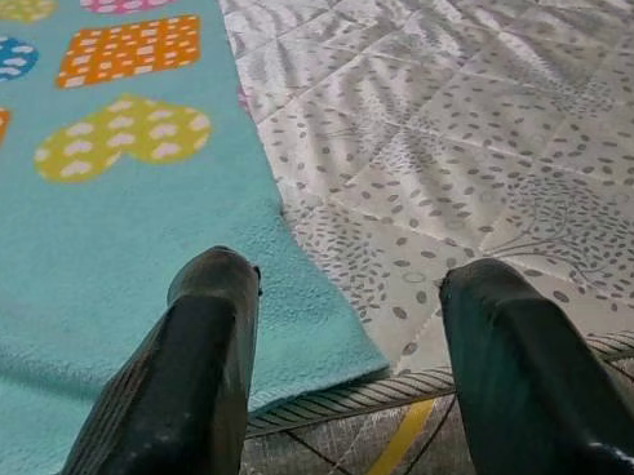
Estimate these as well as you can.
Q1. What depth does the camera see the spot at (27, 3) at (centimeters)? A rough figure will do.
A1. 64 cm from the camera.

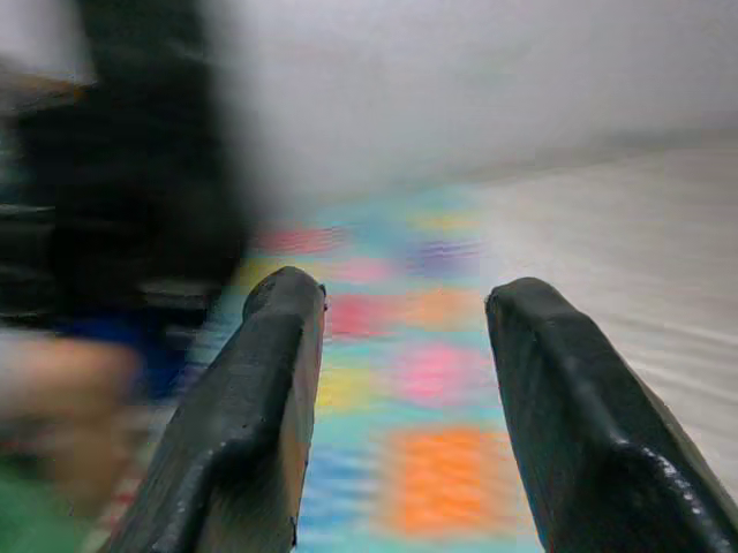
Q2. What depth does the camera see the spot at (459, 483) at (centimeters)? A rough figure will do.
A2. 51 cm from the camera.

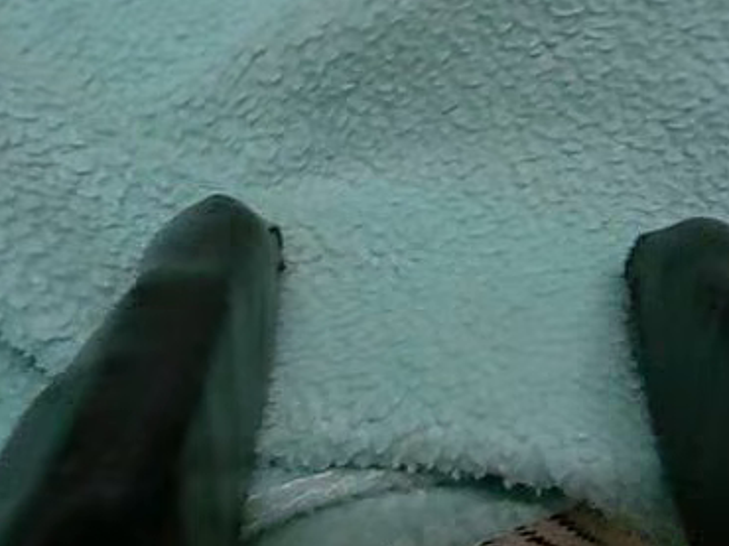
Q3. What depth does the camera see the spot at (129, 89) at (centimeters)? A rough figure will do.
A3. 10 cm from the camera.

